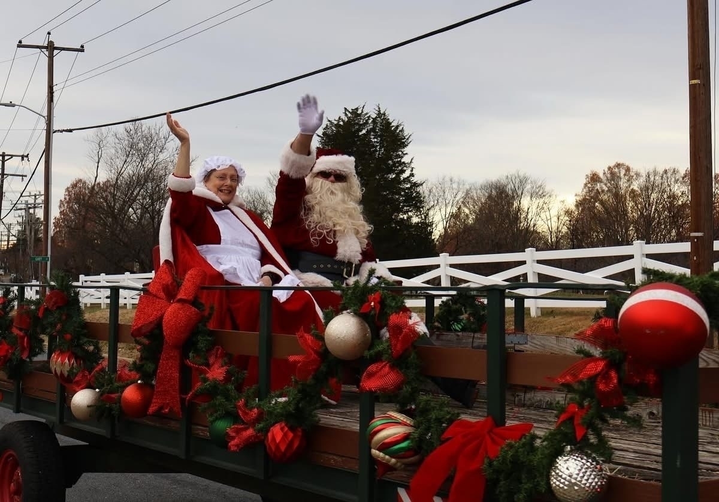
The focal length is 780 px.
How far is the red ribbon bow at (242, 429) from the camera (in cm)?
293.0
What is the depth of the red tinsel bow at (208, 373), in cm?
319.5
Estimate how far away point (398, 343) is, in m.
2.410
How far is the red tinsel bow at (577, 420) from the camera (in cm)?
192.3
